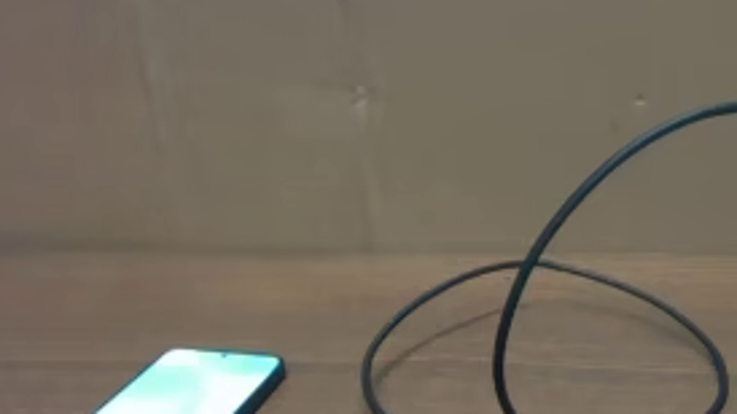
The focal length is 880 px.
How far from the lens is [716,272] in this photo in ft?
1.848

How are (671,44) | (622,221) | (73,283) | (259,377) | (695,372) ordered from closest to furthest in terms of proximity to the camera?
(695,372)
(259,377)
(671,44)
(622,221)
(73,283)

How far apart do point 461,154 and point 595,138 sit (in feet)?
0.311

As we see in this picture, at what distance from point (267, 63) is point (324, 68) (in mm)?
39

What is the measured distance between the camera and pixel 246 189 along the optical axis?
26.54 inches

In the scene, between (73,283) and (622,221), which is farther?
(73,283)

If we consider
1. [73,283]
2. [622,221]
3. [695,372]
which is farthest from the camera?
[73,283]

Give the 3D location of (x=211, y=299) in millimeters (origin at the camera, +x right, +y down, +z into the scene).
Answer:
(-100, 63, 612)

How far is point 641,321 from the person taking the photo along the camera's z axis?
0.512m

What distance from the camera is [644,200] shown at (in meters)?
0.595

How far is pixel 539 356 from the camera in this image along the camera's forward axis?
1.604 feet

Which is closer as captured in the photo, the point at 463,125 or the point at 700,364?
the point at 700,364

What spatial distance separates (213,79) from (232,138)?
43 mm

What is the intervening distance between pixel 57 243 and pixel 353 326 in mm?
293

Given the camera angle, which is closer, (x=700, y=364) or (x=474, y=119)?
(x=700, y=364)

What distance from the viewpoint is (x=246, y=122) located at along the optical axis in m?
0.656

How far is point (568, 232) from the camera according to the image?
618 millimetres

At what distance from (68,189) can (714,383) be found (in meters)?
0.498

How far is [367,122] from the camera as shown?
631 millimetres

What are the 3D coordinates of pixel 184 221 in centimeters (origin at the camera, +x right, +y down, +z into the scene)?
(-13.2, 1.3, 69.9)

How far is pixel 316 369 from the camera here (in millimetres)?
508

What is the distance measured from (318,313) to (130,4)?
248mm

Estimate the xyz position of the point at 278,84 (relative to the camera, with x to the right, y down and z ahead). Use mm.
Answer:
(-57, -83, 639)
